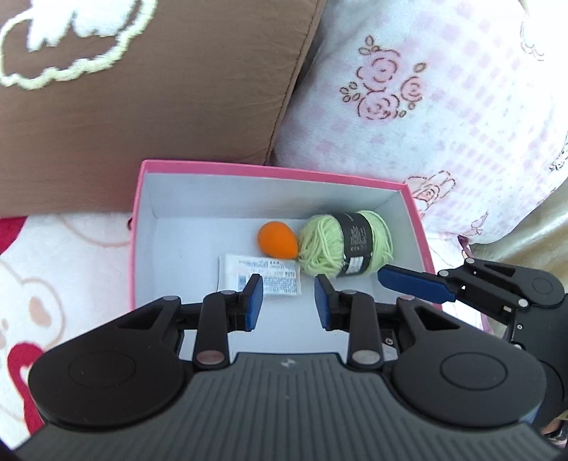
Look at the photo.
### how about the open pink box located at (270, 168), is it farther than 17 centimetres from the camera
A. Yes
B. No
A

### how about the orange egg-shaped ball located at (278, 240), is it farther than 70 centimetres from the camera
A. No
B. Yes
A

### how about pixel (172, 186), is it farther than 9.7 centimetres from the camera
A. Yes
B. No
A

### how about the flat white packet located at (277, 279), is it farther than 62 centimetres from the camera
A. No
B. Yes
A

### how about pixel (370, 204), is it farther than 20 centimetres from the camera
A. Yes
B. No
A

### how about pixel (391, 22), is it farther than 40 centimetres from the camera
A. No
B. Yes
A

